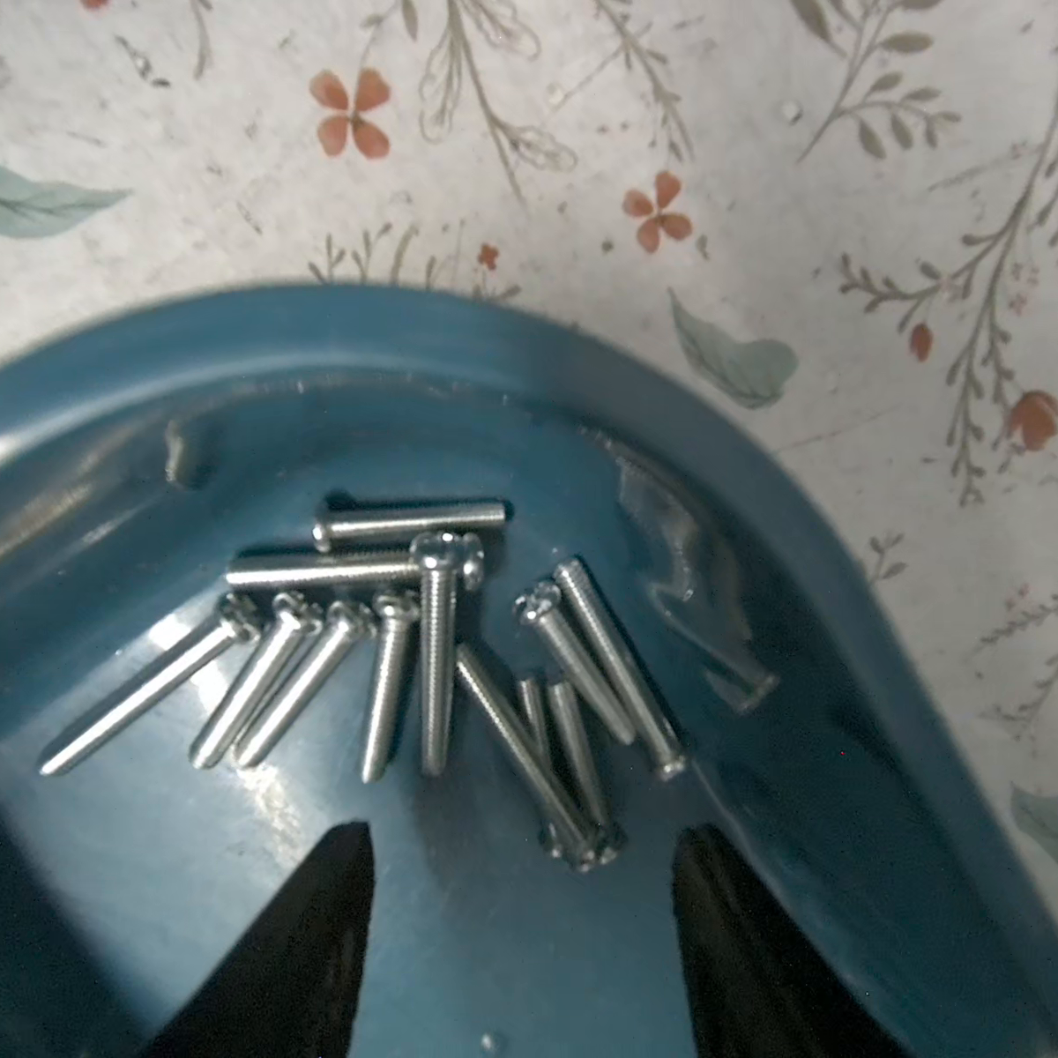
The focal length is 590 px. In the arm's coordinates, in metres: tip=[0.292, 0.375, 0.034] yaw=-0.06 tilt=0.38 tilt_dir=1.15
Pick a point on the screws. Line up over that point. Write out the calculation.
Screws: at (432, 642)
Spot straight below the gripper: (524, 792)
Error right in the picture ≈ -0.017 m
Error up in the picture ≈ 0.029 m
Picture right, in the arm's axes = (cos(yaw), sin(yaw)) = (cos(-0.06), sin(-0.06)) = (0.998, -0.060)
Picture up, in the arm's axes = (-sin(yaw), cos(yaw)) = (0.060, 0.998)
Move = error right × picture right + error up × picture up = -0.017 × (0.998, -0.060) + 0.029 × (0.060, 0.998) = (-0.015, 0.030) m
Goal = tip + move = (0.292, 0.375) + (-0.015, 0.030) = (0.277, 0.405) m
Distance to move = √((-0.015)² + 0.030²) = 0.034 m
Lined up before the move (within 0.02 m)? 0.034 ≥ 0.02, so no
